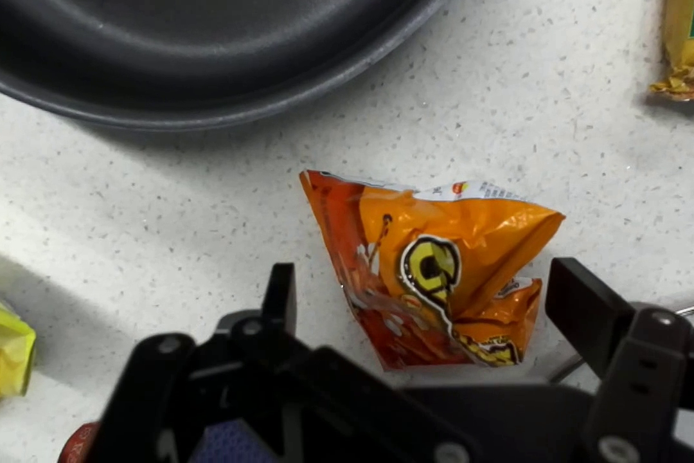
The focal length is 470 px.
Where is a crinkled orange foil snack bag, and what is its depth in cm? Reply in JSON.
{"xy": [430, 248], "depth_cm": 18.7}
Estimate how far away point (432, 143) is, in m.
0.23
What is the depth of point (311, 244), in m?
0.25
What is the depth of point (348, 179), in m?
0.23
